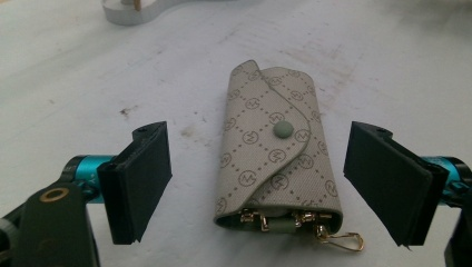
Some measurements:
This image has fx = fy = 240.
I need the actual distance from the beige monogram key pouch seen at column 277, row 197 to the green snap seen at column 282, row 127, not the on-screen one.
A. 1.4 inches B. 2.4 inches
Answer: A.
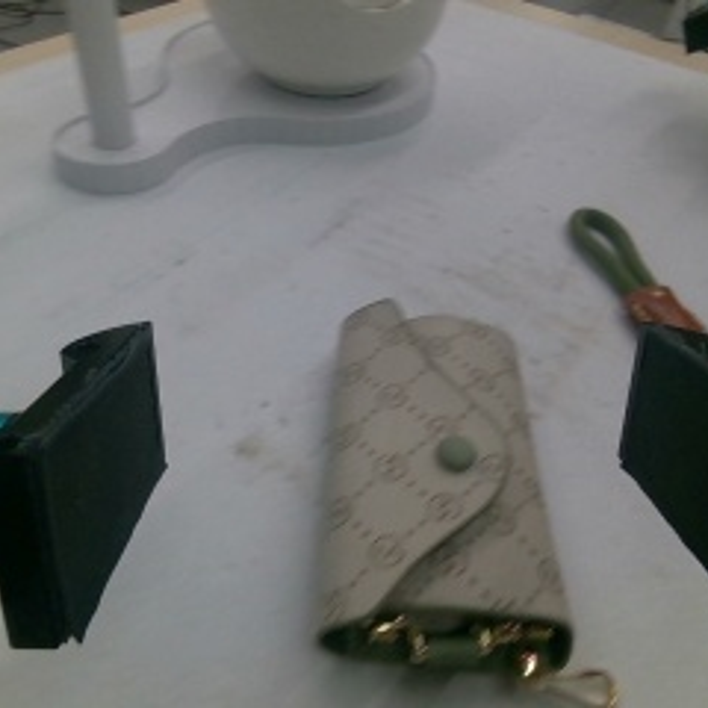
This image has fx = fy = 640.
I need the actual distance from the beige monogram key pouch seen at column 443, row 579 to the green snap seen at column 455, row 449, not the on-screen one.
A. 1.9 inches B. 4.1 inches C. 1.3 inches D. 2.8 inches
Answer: C.
